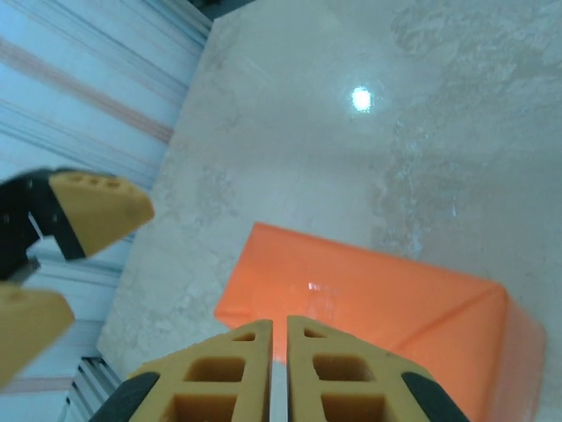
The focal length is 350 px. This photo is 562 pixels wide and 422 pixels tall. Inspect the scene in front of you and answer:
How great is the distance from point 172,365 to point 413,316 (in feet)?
0.362

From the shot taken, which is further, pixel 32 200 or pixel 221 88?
pixel 221 88

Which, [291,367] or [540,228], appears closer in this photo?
[291,367]

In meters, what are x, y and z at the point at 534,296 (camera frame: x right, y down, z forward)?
(0.180, 0.062, 0.242)

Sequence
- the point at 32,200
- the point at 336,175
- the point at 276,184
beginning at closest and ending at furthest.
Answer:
the point at 32,200
the point at 336,175
the point at 276,184

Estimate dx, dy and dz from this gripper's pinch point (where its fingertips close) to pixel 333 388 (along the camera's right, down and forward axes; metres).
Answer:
(0.009, -0.003, -0.034)

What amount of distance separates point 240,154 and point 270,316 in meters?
0.370

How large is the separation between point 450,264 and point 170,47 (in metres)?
0.680

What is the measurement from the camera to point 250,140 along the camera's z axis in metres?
0.520

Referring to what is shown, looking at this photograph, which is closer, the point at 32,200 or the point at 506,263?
the point at 32,200

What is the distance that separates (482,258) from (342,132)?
206mm

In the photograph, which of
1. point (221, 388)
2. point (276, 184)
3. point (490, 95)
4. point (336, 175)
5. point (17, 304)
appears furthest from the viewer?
point (276, 184)

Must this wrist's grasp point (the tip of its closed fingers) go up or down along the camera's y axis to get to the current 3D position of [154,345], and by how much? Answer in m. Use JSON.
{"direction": "down", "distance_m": 0.174}

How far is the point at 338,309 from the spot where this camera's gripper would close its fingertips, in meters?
0.079

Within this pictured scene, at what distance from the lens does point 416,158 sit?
0.333 metres

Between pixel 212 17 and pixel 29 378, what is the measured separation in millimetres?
804

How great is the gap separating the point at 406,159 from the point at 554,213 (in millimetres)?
129

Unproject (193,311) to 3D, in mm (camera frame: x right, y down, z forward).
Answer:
(-120, 144, 485)

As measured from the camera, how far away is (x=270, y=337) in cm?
8.0

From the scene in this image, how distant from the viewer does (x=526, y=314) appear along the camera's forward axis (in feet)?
0.792

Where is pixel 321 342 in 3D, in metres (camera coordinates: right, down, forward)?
(0.009, 0.029, 0.076)

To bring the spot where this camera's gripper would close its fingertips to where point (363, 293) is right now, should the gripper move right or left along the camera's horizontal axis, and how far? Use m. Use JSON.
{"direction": "right", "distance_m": 0.039}

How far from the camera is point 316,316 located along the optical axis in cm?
17.3

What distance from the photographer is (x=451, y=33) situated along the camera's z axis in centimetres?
34.9

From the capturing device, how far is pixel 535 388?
225mm

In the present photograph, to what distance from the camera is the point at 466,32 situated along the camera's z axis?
33.8 cm

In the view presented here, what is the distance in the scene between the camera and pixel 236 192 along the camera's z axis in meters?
0.503
